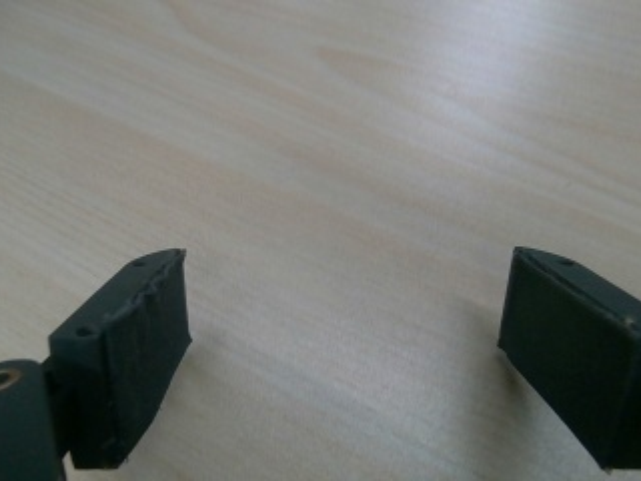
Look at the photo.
> Depth to the bare wooden table seen at <331, 121>, please. If something is missing from the image, reply 'missing'.
It's about 0.144m away.
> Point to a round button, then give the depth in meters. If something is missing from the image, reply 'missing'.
missing
> Give an estimate of the distance between pixel <89, 159> and pixel <373, 323>.
roughly 0.103m
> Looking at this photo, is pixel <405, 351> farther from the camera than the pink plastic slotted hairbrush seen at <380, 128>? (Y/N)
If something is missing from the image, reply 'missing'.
missing
